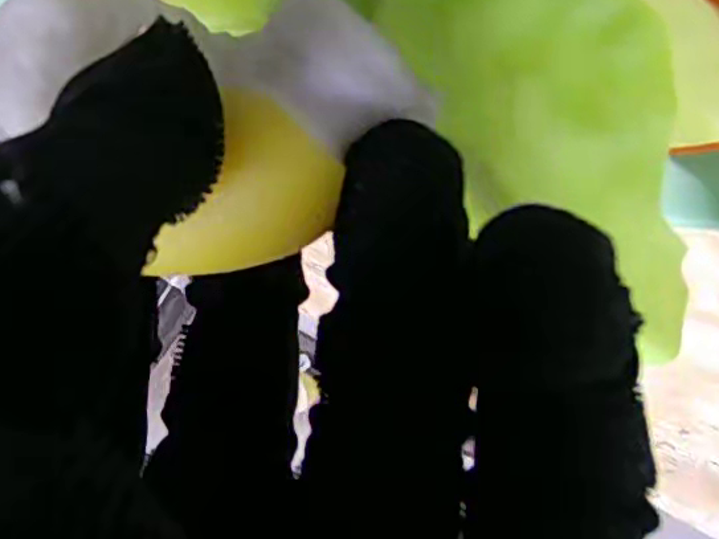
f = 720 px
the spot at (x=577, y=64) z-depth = 14 cm.
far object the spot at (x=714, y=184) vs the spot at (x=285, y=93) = The spot at (x=714, y=184).
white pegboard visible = No.
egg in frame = Yes.
